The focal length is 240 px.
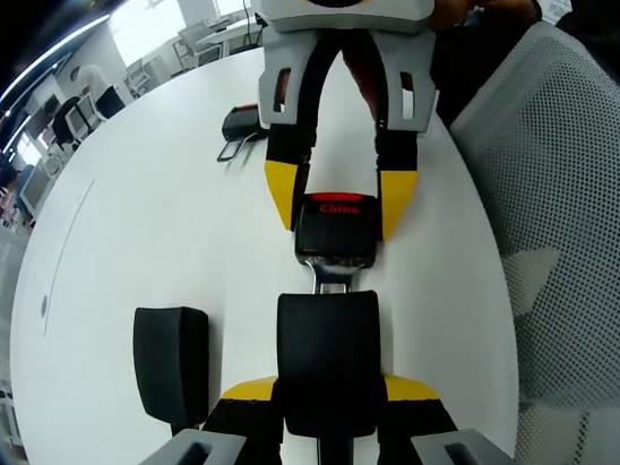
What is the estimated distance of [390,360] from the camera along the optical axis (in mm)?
117

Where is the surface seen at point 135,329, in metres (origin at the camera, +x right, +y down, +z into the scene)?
(-0.114, 0.058, 0.114)

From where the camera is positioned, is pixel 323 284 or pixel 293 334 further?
pixel 323 284

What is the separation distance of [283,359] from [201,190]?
16.8 centimetres

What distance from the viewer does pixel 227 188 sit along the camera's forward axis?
199 millimetres

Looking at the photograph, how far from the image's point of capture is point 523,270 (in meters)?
0.134

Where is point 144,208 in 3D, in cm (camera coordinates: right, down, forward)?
(-17.5, -3.0, 20.9)

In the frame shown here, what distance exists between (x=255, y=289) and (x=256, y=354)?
0.042m

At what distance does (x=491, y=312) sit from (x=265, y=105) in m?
0.195

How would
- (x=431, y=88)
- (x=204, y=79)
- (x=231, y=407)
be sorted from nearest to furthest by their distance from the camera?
(x=231, y=407)
(x=431, y=88)
(x=204, y=79)

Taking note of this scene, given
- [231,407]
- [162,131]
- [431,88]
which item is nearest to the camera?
[231,407]

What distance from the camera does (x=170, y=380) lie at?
0.330 ft

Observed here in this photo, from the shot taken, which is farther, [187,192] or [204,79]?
[204,79]

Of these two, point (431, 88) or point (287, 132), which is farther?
point (287, 132)

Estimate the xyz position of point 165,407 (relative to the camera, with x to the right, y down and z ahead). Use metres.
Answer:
(-0.089, 0.100, 0.094)

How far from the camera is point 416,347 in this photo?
11.8 cm

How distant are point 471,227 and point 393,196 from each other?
7.6cm

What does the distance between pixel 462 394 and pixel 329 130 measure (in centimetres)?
24.1

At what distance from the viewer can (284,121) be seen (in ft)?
0.427

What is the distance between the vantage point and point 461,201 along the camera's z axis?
16.3cm

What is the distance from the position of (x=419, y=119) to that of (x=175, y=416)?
21.9cm

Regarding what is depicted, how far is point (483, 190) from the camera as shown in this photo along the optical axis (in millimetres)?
191

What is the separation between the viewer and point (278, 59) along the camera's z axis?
0.374 ft
